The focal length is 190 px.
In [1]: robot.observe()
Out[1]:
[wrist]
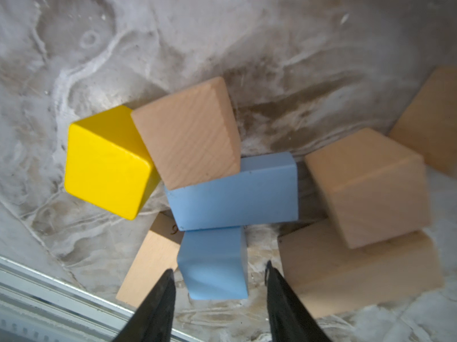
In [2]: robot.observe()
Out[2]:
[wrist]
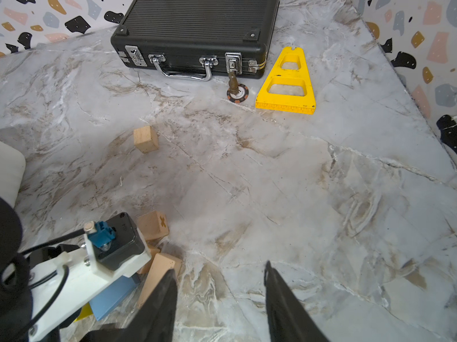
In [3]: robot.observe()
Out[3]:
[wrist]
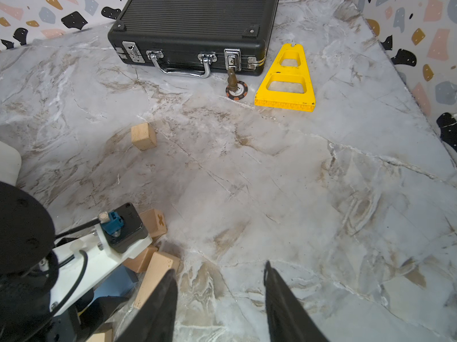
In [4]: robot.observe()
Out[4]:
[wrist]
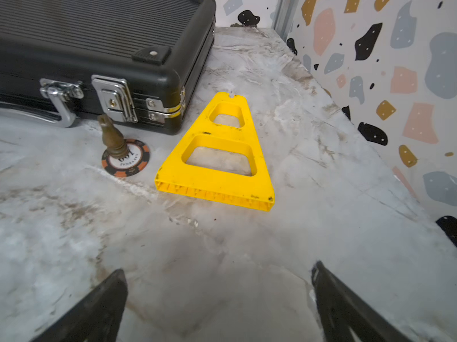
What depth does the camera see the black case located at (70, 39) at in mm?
156
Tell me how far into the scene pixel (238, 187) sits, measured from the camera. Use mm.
154
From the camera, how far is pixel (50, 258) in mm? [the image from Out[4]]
122
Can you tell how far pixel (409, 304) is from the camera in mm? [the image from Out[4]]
140
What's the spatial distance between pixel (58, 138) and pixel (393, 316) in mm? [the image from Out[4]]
300
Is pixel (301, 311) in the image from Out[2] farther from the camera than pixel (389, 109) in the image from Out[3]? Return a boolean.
False
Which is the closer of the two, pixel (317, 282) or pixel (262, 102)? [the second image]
pixel (317, 282)
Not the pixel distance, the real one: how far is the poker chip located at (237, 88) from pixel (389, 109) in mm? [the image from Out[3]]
243
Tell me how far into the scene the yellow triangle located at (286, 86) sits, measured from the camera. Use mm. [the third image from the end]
346
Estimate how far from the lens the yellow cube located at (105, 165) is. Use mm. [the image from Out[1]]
68
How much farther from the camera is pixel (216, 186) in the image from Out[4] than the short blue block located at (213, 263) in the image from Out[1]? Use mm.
64
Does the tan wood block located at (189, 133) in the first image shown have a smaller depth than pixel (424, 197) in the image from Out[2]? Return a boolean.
True
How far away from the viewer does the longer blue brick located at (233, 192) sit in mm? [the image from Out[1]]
87
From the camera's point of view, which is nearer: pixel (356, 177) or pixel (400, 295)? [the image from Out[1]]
pixel (356, 177)
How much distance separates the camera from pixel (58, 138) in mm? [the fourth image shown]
174
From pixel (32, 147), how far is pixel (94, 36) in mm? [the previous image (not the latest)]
286
